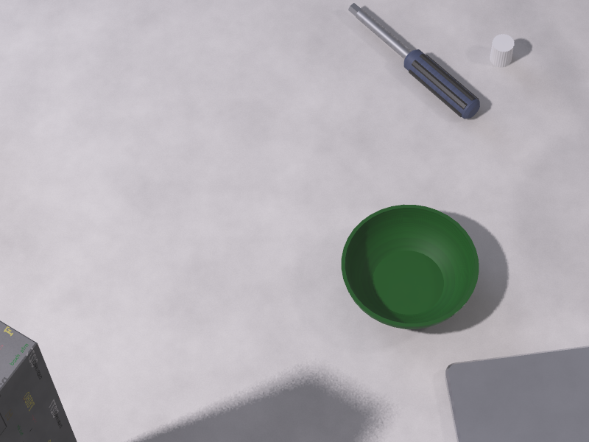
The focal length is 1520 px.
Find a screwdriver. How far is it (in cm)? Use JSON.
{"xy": [425, 70], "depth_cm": 131.8}
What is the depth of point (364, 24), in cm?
135.5
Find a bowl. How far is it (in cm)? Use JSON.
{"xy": [409, 266], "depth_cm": 124.5}
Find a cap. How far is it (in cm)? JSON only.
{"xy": [501, 50], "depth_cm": 132.3}
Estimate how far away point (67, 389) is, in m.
1.202
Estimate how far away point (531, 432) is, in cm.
116.4
